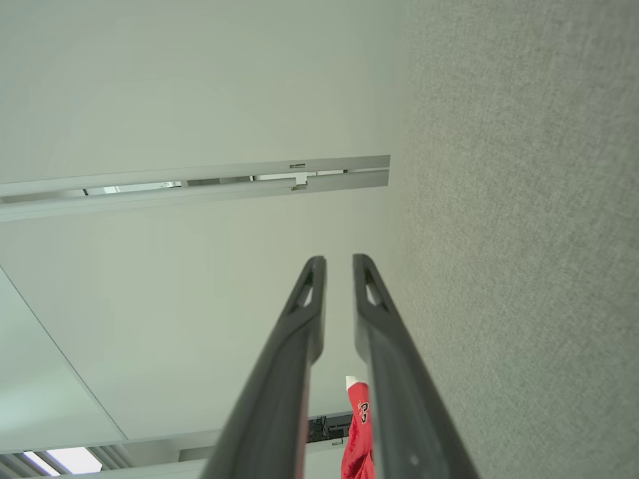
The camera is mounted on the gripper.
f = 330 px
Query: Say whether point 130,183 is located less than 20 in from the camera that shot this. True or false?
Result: false
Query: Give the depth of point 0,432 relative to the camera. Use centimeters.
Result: 117.8 cm.
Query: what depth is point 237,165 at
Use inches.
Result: Around 29.1 in.
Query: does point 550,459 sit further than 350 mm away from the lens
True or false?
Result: false
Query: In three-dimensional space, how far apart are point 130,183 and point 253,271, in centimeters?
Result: It comes to 36.2 cm.
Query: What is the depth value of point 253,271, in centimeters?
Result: That's 90.0 cm.
